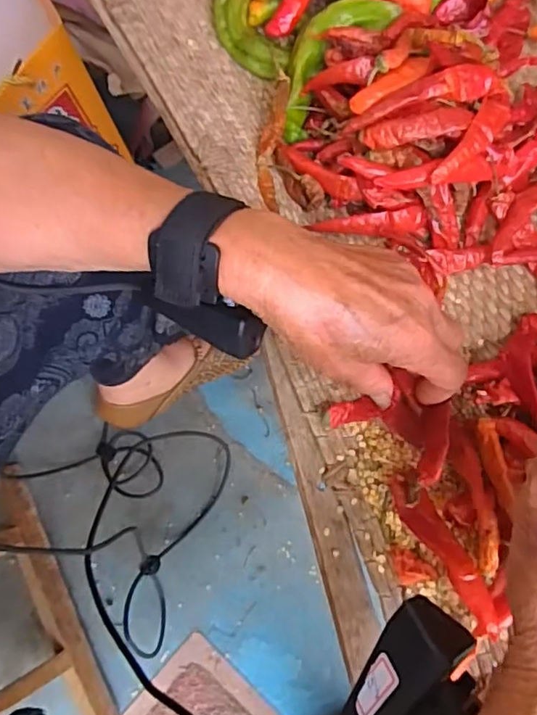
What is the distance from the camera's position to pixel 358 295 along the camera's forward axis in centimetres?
27.3

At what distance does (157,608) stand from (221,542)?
3.96 inches

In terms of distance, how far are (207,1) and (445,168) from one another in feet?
0.80

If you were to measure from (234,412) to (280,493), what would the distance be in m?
0.12

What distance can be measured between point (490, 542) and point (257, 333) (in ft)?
0.56

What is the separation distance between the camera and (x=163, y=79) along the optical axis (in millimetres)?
398

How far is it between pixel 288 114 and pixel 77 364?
24.0 centimetres

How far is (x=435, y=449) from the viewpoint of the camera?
12.37 inches

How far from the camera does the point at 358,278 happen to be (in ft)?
0.91

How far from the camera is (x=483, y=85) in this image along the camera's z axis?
349 mm

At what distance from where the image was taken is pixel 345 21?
0.38 m

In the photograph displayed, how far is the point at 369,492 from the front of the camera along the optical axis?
1.079 ft

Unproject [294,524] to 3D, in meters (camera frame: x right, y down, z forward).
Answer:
(0.044, 0.206, 0.713)

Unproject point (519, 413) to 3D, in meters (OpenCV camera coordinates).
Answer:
(0.158, 0.033, 0.329)

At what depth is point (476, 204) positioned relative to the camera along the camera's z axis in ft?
1.25

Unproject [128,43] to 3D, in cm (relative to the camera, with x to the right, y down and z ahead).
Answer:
(-9.2, -22.4, 40.8)

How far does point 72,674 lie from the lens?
0.66 meters
